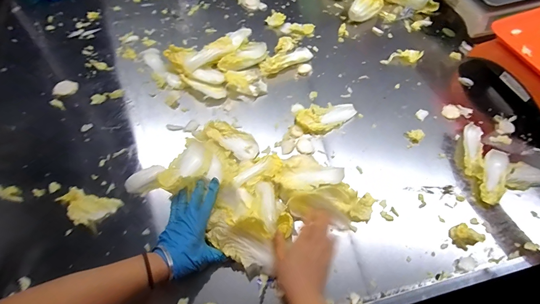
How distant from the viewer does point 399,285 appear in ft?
1.540

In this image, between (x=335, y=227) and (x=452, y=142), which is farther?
(x=452, y=142)

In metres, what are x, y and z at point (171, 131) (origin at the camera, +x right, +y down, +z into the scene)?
(-0.213, -0.045, 0.615)

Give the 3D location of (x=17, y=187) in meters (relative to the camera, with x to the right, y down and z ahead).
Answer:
(-0.490, 0.069, 0.553)

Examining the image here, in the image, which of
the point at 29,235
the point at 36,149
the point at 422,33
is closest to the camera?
the point at 29,235

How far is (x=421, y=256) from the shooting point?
494 mm

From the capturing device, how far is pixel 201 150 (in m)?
0.568

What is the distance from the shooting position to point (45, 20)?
0.813m

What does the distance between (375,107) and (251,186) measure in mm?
341

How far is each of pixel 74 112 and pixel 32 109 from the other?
98mm

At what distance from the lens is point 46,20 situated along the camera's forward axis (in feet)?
2.683

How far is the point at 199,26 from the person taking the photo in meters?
0.794

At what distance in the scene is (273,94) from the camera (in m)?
0.665

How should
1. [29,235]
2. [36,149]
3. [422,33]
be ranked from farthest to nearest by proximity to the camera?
[422,33] → [36,149] → [29,235]

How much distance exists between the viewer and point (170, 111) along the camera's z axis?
641mm

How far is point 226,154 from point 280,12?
46.9cm

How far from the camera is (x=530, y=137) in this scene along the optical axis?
1.984ft

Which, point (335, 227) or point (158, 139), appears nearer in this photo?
point (335, 227)

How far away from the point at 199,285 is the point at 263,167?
232mm

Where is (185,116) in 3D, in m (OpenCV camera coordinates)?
(-0.188, -0.079, 0.636)

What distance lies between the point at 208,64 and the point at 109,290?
0.504 m

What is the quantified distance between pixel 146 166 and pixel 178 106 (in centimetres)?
15.9

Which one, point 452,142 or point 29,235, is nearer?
point 29,235
